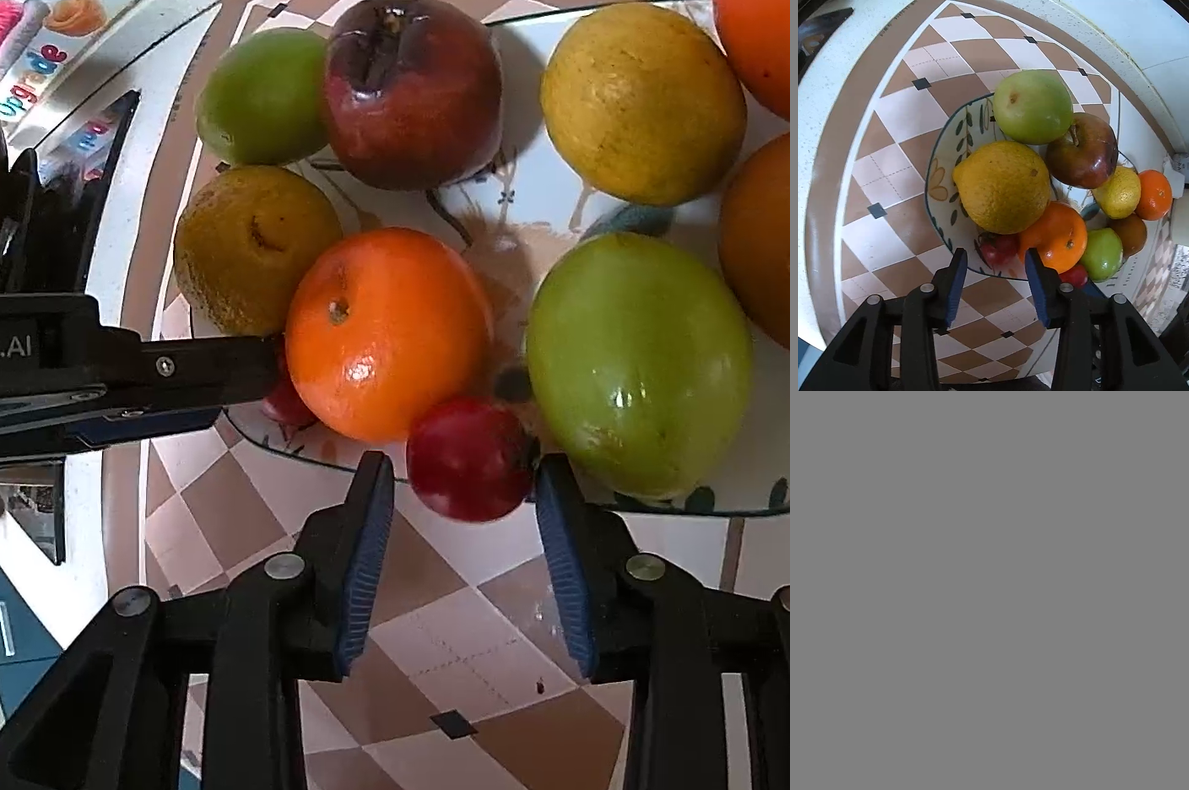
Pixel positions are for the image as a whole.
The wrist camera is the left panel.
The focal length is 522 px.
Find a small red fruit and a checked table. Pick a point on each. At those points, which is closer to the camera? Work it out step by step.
Small red fruit: pixel (470, 457), depth: about 11.3 cm
Checked table: pixel (466, 605), depth: about 16.2 cm
Comparison: 11.3 < 16.2
Closer to the camera: small red fruit
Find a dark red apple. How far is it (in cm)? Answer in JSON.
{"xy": [415, 91], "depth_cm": 13.0}
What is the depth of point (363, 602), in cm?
7.7
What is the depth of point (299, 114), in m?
0.163
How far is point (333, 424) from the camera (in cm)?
14.2
